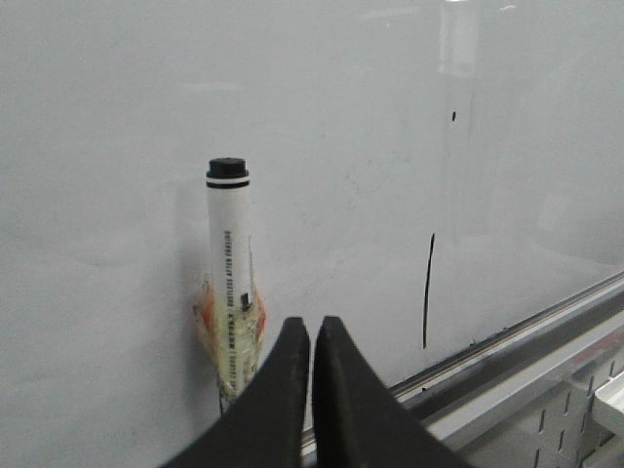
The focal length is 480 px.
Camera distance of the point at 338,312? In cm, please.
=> 24
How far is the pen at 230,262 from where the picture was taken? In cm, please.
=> 17
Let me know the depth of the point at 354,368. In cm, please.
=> 9
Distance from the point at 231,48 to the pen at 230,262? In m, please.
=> 0.08
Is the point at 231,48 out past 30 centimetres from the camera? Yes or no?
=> no
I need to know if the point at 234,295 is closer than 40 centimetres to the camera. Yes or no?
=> yes
